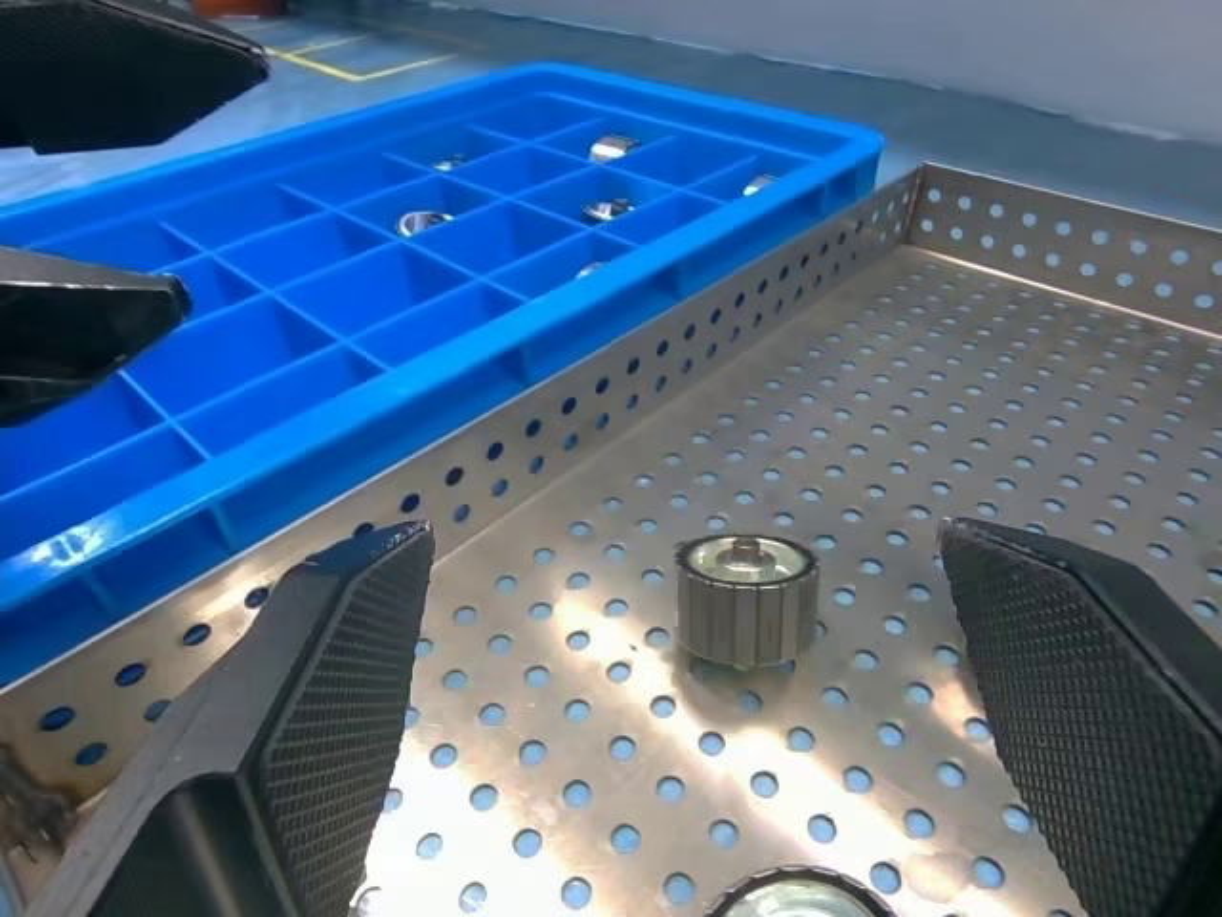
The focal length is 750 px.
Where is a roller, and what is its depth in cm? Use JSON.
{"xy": [745, 597], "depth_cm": 19.4}
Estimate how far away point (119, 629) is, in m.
0.177
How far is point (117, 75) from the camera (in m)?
0.141
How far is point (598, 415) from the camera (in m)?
0.281
